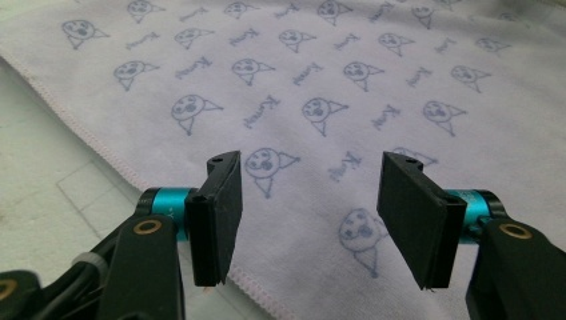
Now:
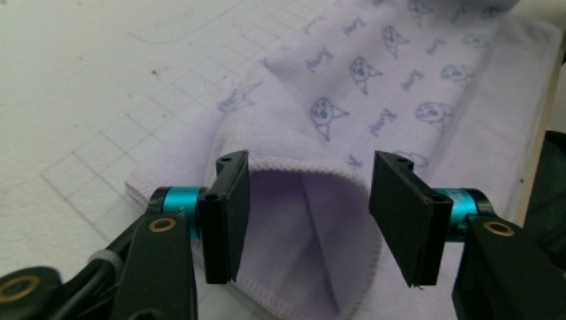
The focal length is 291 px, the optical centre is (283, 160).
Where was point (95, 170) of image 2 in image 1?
[113, 180]
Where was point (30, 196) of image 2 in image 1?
[42, 207]
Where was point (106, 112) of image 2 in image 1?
[130, 119]
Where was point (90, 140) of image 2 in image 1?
[110, 148]
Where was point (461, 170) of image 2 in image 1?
[539, 190]
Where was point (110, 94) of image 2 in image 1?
[135, 100]
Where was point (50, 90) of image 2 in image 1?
[75, 95]
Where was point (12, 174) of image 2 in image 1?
[27, 182]
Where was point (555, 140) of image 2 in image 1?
out of view
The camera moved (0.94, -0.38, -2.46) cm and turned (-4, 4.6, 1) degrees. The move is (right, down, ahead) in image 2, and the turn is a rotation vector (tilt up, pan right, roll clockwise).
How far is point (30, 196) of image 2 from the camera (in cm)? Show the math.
In image 1: (42, 207)
Lens distortion: small
Without the rotation = (42, 207) rotated by (4, -4.6, -1) degrees = (3, 194)
Parallax in x = 3 - 30 = -27 px
Pixels from centre = 3 - 283 = -280 px
Depth = (focal length * move right - pixels from centre * move ahead) / parallax = (291 * 0.94 - (-280) * (-2.46)) / (-27) = (273.54 - 688.8) / (-27) = -415.26 / (-27) = 15.4 cm
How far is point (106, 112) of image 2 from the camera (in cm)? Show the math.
In image 1: (130, 119)
Lens distortion: small
Without the rotation = (130, 119) rotated by (4, -4.6, -1) degrees = (96, 99)
Parallax in y = 99 - 112 = -13 px
Pixels from centre = 99 - 160 = -61 px
Depth = (focal length * move down - pixels from centre * move ahead) / parallax = (291 * (-0.38) - (-61) * (-2.46)) / (-13) = (-110.58 - 150.06) / (-13) = -260.64 / (-13) = 20.0 cm
